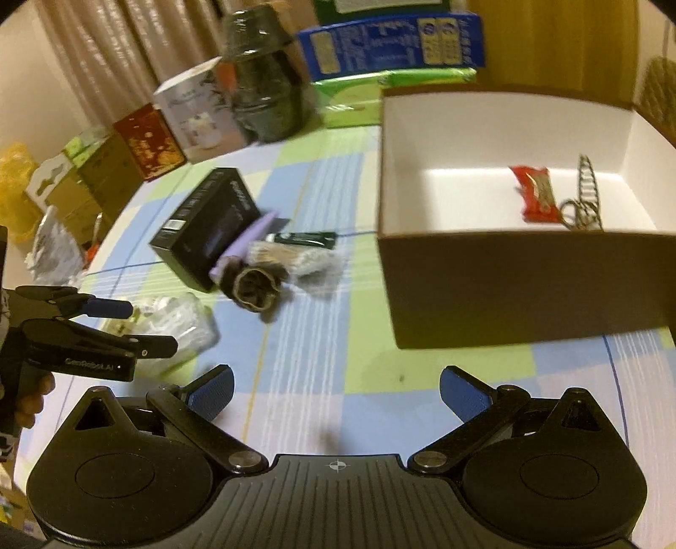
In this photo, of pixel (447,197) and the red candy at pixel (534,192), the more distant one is pixel (447,197).
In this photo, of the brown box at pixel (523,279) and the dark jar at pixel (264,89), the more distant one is the dark jar.
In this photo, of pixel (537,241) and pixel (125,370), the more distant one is pixel (125,370).
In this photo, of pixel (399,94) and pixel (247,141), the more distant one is pixel (247,141).
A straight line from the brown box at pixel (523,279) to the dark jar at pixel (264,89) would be 49cm long.
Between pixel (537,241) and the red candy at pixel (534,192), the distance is 19cm.
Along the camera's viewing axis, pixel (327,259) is 31cm out.
